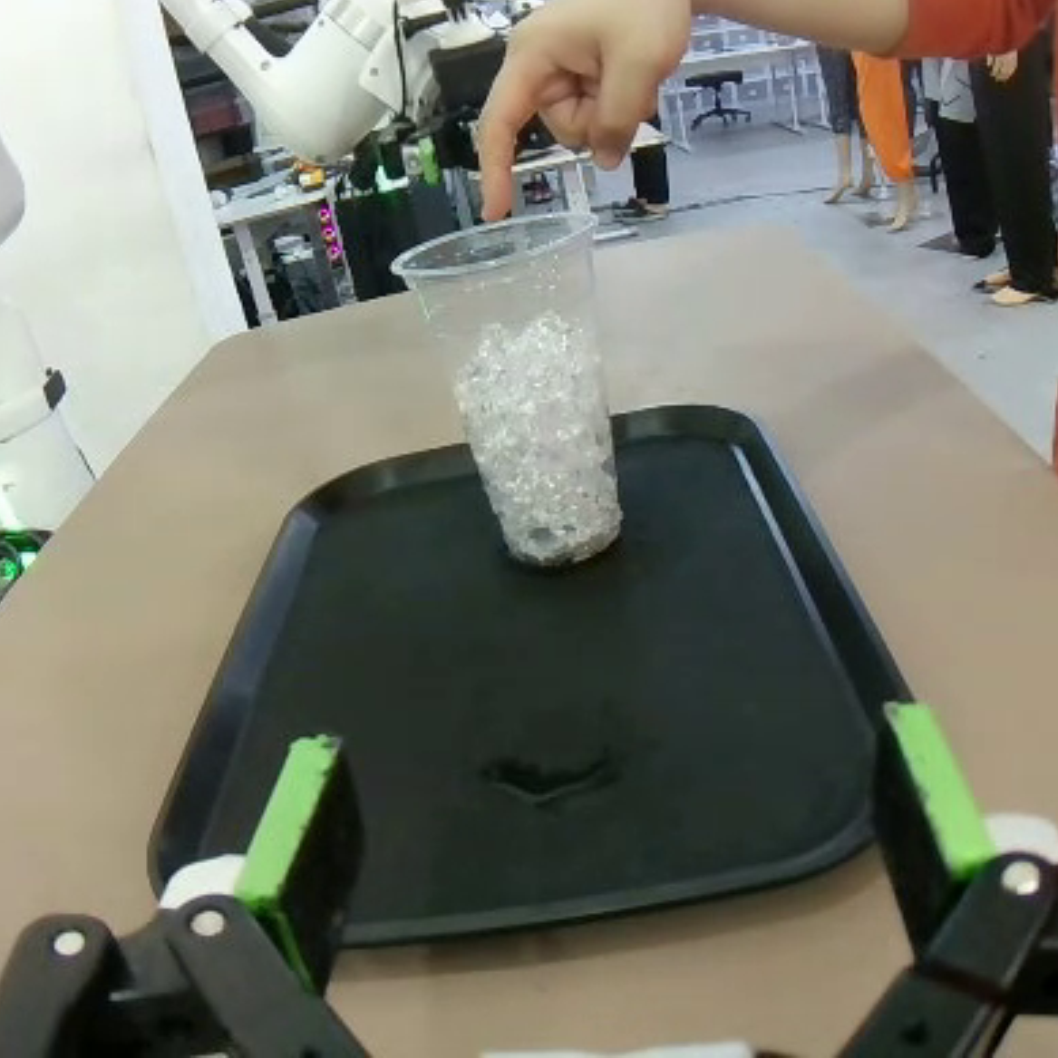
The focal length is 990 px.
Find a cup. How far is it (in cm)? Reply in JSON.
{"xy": [504, 289], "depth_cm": 37.5}
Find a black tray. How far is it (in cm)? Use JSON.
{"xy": [632, 730], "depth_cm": 32.6}
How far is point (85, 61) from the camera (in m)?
1.689
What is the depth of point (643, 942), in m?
0.244
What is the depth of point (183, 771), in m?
0.335
